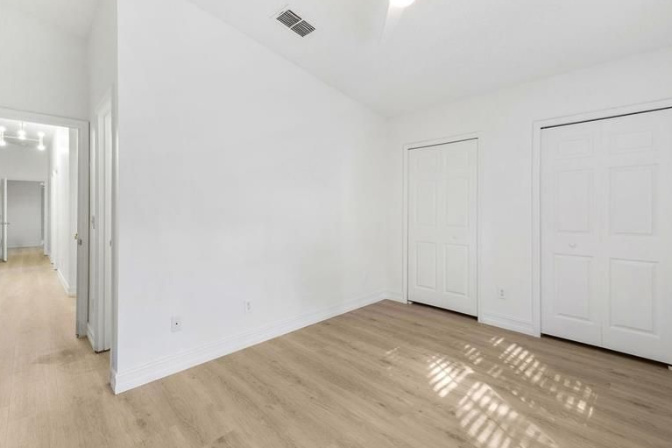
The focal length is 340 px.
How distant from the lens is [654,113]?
8.96 ft

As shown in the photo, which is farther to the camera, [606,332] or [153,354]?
[606,332]

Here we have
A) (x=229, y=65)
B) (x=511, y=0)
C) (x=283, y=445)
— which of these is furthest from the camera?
(x=229, y=65)

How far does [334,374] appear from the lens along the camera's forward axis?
2.64m

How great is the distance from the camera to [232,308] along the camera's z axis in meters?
2.99

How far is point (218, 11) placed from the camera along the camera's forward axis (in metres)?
2.70

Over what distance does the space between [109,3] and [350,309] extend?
3.70 meters

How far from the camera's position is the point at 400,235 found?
456cm

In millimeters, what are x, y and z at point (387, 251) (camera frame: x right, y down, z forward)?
(711, 359, 4702)

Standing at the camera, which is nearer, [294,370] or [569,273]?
[294,370]

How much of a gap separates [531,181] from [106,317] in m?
4.11

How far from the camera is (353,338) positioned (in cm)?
333

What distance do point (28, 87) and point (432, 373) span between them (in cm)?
418

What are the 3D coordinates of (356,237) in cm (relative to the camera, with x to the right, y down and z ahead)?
(25, 15, 426)

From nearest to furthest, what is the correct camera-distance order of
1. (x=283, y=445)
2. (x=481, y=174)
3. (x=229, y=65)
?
(x=283, y=445) → (x=229, y=65) → (x=481, y=174)

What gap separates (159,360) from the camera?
2527 millimetres

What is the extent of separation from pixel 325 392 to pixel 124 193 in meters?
1.96

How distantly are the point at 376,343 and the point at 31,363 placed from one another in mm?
2859

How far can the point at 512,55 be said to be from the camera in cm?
295

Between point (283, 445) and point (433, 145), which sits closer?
point (283, 445)

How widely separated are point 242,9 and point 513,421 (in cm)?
349

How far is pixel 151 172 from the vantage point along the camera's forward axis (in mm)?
2441

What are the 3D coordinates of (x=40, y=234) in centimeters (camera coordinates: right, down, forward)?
(-862, 28, 977)
